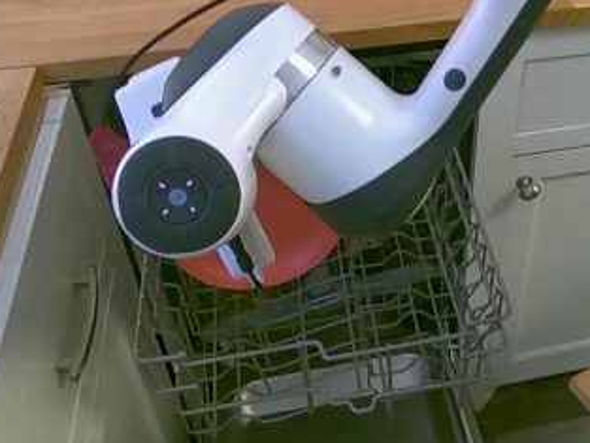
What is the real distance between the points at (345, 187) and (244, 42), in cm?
11.2
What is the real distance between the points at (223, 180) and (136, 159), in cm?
5.0
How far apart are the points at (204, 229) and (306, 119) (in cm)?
9.2
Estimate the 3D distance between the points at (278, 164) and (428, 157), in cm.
9.8
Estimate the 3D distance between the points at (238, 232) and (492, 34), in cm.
28.0
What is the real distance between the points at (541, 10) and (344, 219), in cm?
18.4
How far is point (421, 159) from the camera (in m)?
0.477
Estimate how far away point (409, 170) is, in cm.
47.6
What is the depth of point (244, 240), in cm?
60.0
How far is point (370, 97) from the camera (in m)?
0.488
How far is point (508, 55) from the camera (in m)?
0.451
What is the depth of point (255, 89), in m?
0.452
